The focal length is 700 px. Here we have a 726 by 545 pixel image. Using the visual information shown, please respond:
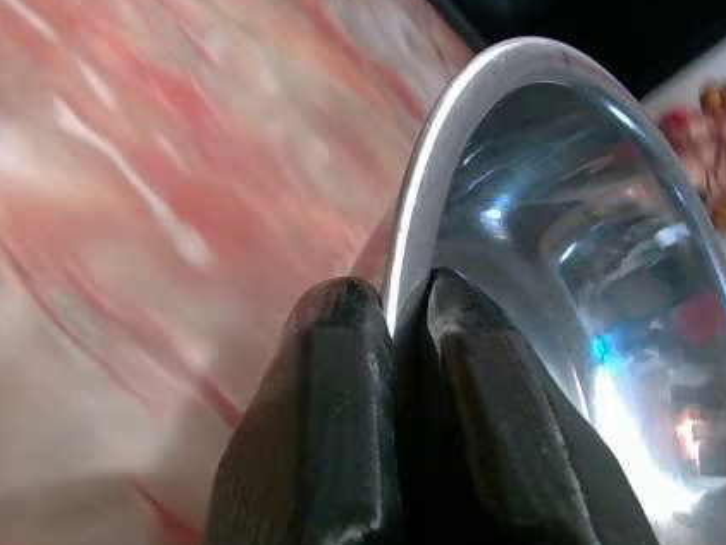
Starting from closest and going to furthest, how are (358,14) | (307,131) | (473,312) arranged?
(473,312) < (307,131) < (358,14)

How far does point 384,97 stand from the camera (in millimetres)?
507

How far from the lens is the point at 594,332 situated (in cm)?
20.9

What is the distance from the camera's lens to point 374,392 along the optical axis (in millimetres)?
70

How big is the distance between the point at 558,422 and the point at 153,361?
15.0 cm

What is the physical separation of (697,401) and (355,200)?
200mm

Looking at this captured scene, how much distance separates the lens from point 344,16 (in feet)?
1.795

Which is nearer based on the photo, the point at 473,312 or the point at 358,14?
the point at 473,312

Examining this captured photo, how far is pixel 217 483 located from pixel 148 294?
0.151 m

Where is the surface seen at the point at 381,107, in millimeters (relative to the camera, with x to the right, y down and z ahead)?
(12, -116, 490)

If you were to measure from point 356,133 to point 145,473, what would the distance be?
287mm

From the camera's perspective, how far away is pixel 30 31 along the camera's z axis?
24.1 cm

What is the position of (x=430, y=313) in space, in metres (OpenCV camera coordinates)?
(0.008, 0.005, 0.086)

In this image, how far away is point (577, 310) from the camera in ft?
0.673

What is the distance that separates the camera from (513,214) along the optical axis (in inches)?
7.01

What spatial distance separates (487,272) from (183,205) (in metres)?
0.123

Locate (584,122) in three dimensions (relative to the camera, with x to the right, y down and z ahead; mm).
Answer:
(53, -36, 169)

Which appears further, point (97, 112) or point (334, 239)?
point (334, 239)

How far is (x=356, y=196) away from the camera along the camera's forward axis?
1.202 ft

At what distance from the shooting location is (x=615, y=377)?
21.2 cm

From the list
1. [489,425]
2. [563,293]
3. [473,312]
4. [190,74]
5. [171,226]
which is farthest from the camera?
[190,74]

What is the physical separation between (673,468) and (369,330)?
166 millimetres

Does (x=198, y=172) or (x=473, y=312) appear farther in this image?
(x=198, y=172)
